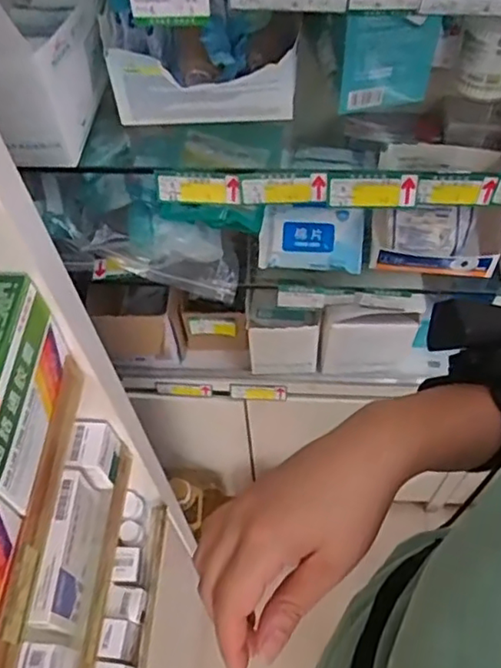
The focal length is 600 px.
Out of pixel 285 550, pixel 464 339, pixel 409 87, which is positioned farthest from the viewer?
pixel 409 87

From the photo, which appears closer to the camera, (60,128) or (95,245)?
(60,128)

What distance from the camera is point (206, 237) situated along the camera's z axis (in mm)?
765

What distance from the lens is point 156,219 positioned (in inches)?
30.27

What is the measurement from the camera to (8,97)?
554 millimetres

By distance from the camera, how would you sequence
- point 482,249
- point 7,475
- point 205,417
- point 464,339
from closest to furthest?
1. point 464,339
2. point 7,475
3. point 482,249
4. point 205,417

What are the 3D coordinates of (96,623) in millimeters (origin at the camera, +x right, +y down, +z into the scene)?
(-144, 273, 557)

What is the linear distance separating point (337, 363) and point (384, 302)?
0.508ft

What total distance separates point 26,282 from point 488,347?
291mm

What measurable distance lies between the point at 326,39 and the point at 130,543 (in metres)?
0.622

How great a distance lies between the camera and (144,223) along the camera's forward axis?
77.2 cm

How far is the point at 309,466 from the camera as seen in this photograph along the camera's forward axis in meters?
0.313

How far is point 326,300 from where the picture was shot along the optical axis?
0.769m

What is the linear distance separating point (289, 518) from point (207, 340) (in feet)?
2.178

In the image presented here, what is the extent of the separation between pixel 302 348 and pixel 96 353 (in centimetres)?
40.3

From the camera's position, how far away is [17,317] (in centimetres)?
38.7

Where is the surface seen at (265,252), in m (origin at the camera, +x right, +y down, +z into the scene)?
(0.020, -0.102, 0.766)

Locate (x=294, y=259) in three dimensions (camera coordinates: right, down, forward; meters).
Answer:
(0.056, -0.091, 0.758)

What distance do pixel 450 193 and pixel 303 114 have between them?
0.271m

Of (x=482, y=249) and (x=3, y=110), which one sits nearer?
(x=3, y=110)

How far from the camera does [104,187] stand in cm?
77.9

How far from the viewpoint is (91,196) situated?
0.790 meters
